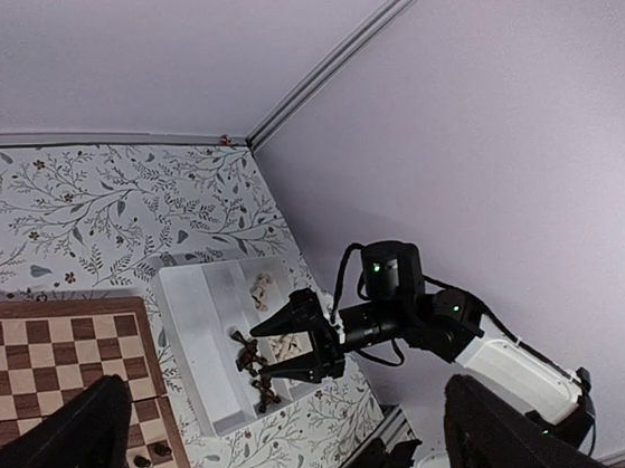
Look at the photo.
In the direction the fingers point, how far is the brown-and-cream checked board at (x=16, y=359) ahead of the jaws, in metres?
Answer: 0.174 metres.
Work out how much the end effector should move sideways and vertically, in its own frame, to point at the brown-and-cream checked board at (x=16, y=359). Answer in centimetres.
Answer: 31.6 centimetres left, then 22.1 centimetres down.
